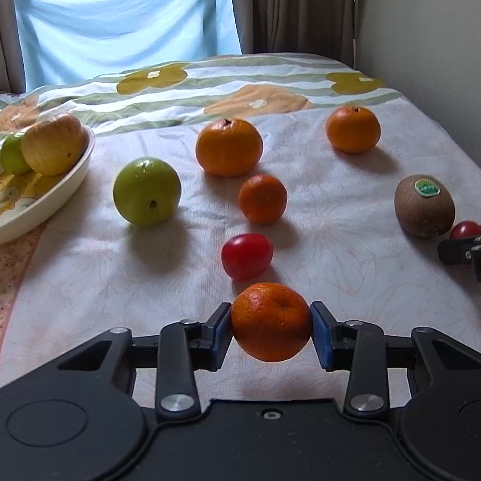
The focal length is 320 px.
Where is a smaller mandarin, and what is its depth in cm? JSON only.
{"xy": [263, 199], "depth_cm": 23.0}
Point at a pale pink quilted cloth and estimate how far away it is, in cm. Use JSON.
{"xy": [365, 240], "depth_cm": 23.4}
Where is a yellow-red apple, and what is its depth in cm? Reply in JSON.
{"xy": [53, 144], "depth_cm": 25.4}
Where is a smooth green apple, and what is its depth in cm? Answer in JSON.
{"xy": [146, 192], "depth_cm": 21.8}
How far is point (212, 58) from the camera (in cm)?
113.1
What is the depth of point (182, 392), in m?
0.066
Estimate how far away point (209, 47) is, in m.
1.377
